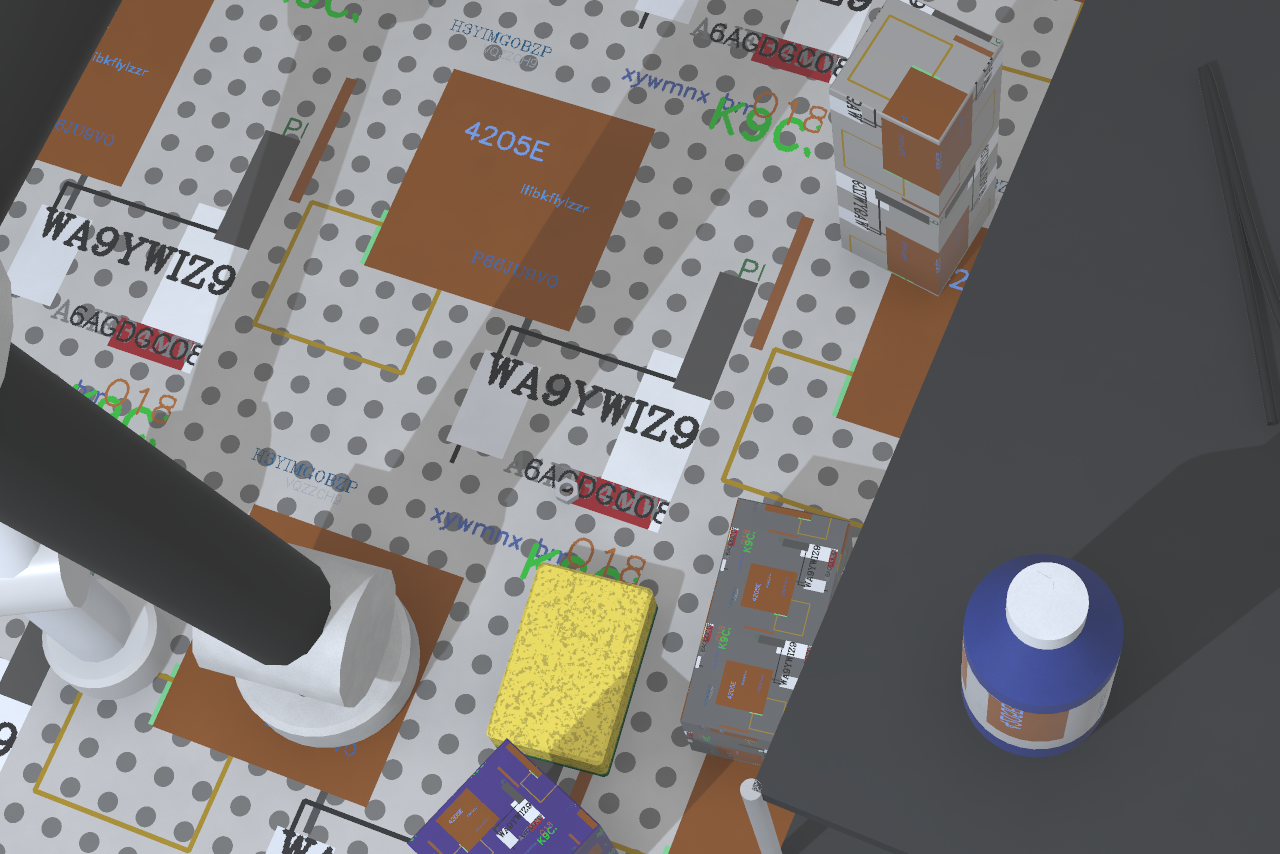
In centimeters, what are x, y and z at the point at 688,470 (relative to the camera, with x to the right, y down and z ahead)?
(2.9, 2.6, 142.4)

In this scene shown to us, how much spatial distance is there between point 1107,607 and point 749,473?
0.512 m

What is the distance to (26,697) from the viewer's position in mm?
1420

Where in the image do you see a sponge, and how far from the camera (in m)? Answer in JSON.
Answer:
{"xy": [573, 668], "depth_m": 1.355}

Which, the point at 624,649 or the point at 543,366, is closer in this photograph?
the point at 624,649

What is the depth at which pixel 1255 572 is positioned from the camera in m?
1.016

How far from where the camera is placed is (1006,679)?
91.8 centimetres

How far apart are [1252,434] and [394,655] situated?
0.534 m

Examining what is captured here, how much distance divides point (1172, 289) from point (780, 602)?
1.099 feet

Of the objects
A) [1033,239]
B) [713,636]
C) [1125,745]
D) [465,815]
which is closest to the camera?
[1125,745]

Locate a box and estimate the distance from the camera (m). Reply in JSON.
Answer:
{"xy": [916, 141], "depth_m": 1.274}

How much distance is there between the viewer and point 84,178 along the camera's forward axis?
1.540 meters

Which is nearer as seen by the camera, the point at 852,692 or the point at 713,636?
the point at 852,692

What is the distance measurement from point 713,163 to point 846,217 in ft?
0.374

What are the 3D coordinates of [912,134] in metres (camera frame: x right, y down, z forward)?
(0.143, -0.153, 1.269)

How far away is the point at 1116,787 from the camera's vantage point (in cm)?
99.1

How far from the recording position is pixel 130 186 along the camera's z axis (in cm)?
153.4

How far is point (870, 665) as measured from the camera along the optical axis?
1021 millimetres

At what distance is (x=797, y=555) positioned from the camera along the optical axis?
1.324 metres
